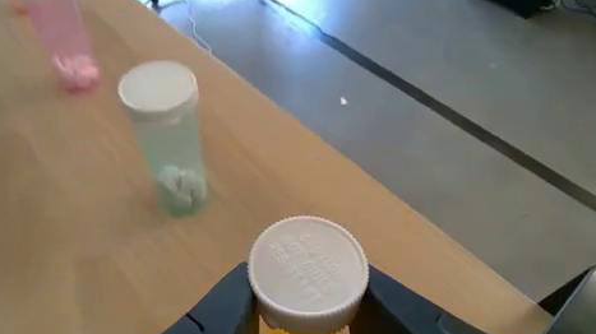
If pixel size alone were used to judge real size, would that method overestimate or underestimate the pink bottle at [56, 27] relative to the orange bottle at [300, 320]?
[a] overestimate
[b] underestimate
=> b
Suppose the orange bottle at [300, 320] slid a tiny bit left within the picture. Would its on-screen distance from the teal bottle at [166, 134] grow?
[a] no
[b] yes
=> a
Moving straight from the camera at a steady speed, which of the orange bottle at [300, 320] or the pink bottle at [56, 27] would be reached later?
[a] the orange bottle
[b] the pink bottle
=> b
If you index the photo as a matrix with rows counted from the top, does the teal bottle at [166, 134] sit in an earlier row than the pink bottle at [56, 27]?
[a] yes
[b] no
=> b
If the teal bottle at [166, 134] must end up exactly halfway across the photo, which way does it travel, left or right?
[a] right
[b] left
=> a
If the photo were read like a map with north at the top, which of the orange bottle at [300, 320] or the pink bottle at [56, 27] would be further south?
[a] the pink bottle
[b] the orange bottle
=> b
